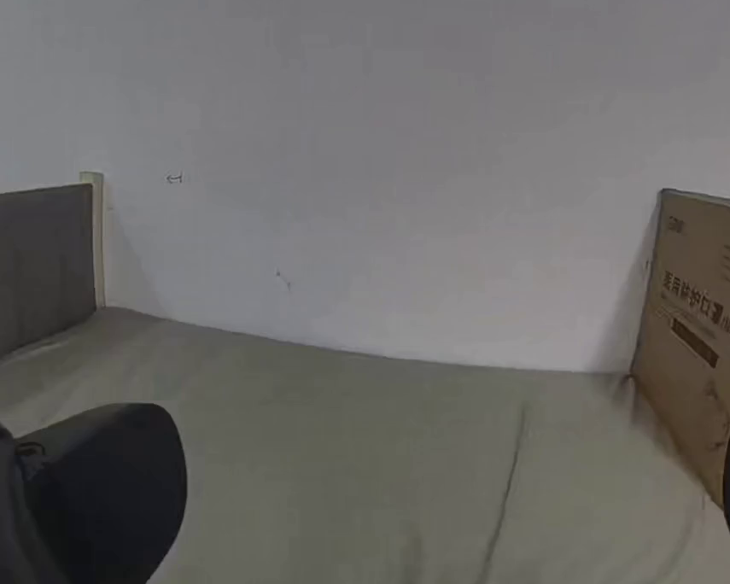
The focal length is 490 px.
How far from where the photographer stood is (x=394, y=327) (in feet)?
4.070

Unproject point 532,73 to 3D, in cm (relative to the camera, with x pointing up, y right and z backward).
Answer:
(50.4, 38.5, -99.7)

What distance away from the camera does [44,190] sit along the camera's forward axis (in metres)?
1.065

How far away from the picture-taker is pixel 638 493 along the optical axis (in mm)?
705

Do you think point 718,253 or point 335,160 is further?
point 335,160

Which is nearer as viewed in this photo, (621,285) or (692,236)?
(692,236)

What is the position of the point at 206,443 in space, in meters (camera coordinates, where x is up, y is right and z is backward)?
(-0.275, -0.284, -0.829)

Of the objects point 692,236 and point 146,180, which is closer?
point 692,236

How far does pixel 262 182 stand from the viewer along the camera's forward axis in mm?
1200

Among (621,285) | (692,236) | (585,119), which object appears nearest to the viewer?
(692,236)

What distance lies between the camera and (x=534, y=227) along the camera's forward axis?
3.631 ft

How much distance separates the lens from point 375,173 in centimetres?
114.0

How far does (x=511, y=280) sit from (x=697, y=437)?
22.56 inches

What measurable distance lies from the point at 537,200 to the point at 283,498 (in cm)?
84.3

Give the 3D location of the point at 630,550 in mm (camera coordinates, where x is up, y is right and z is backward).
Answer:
(-400, 356, -584)

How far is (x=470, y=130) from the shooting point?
3.502 feet

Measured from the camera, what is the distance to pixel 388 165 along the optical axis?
1.129 metres

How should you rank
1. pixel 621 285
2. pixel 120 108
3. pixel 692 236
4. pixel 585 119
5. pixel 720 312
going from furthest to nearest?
pixel 120 108 → pixel 621 285 → pixel 585 119 → pixel 692 236 → pixel 720 312

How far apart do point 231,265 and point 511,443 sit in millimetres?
821

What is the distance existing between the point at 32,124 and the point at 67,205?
0.416 metres

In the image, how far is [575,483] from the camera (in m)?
0.753

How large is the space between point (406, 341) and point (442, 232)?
298 millimetres

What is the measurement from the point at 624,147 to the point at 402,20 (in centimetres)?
62.4
